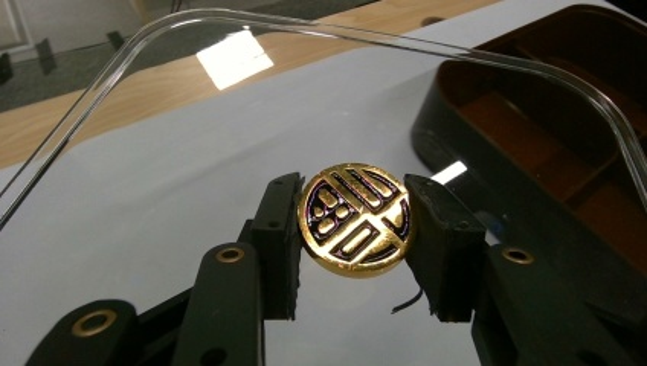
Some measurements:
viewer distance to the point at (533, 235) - 22.7cm
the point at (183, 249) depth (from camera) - 21.9cm
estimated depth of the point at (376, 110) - 30.4cm
